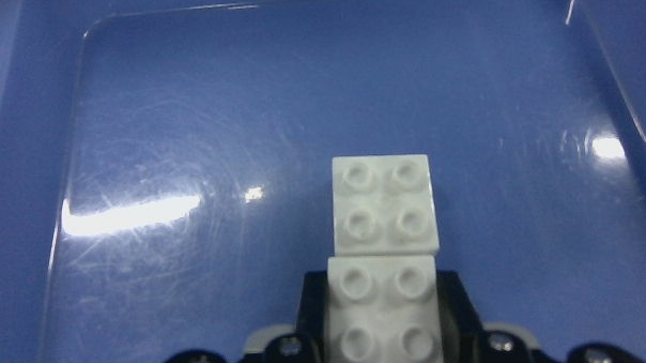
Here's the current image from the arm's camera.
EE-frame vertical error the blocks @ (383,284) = 13 millimetres up
